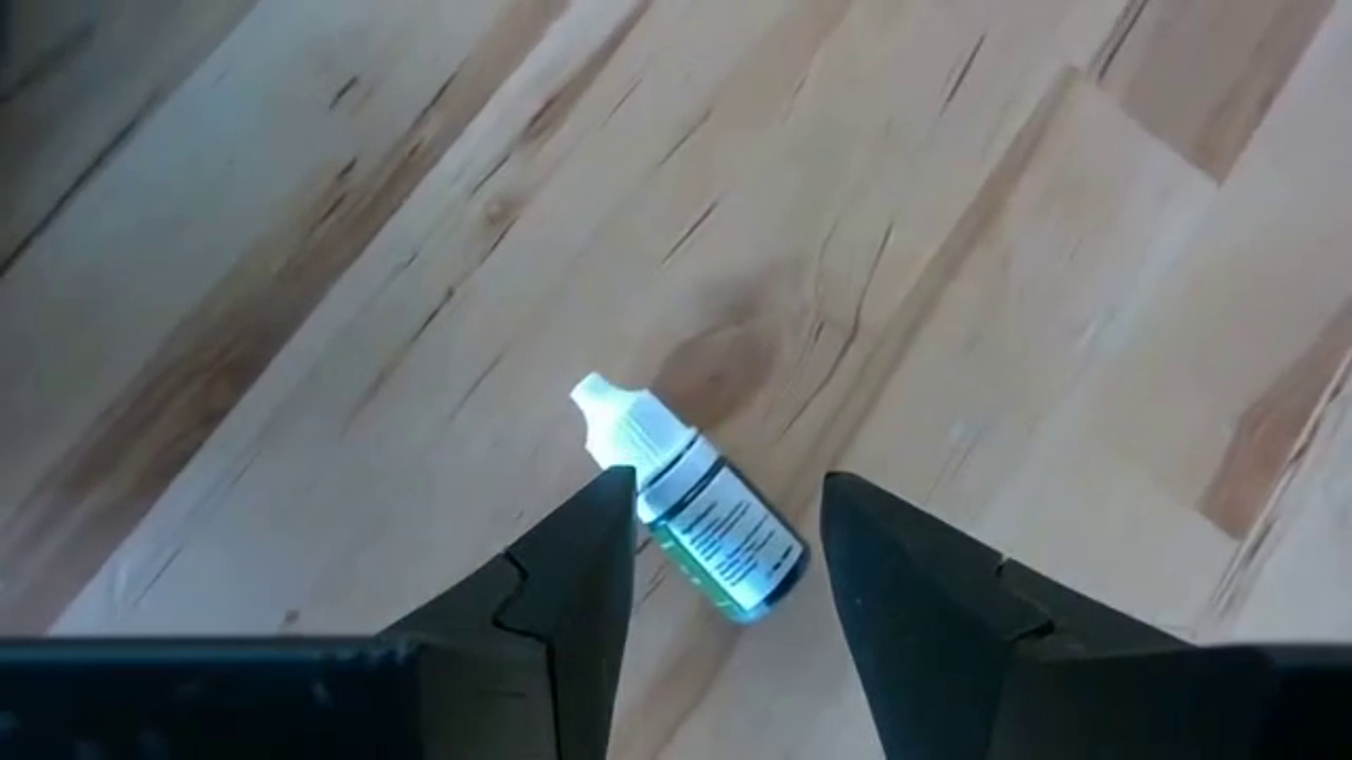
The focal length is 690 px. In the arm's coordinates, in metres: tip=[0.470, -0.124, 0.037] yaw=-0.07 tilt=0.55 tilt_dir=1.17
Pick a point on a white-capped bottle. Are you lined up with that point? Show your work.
White-capped bottle: at (725, 537)
Spot straight below the gripper: (739, 504)
Gap right in the image ≈ -0.002 m
Gap up in the image ≈ -0.005 m
Image right, in the arm's axes = (cos(yaw), sin(yaw)) = (cos(-0.07), sin(-0.07)) = (0.998, -0.070)
Image up, in the arm's axes = (-sin(yaw), cos(yaw)) = (0.070, 0.998)
Move = gap right × image right + gap up × image up = -0.002 × (0.998, -0.070) + (-0.005) × (0.070, 0.998) = (-0.002, -0.005) m
New position = tip + move = (0.470, -0.124) + (-0.002, -0.005) = (0.468, -0.129) m
Length of the move = √((-0.002)² + (-0.005)²) = 0.005 m
Lined up (within 0.02 m)? 0.005 < 0.02, so yes
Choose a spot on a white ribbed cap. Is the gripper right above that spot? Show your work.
White ribbed cap: at (641, 433)
Spot straight below the gripper: (739, 504)
Gap right in the image ≈ -0.015 m
Gap up in the image ≈ 0.012 m
Image right, in the arm's axes = (cos(yaw), sin(yaw)) = (cos(-0.07), sin(-0.07)) = (0.998, -0.070)
Image up, in the arm's axes = (-sin(yaw), cos(yaw)) = (0.070, 0.998)
Move = gap right × image right + gap up × image up = -0.015 × (0.998, -0.070) + 0.012 × (0.070, 0.998) = (-0.014, 0.013) m
New position = tip + move = (0.470, -0.124) + (-0.014, 0.013) = (0.456, -0.111) m
Length of the move = √((-0.014)² + 0.013²) = 0.019 m
Lined up (within 0.02 m)? 0.019 < 0.02, so yes
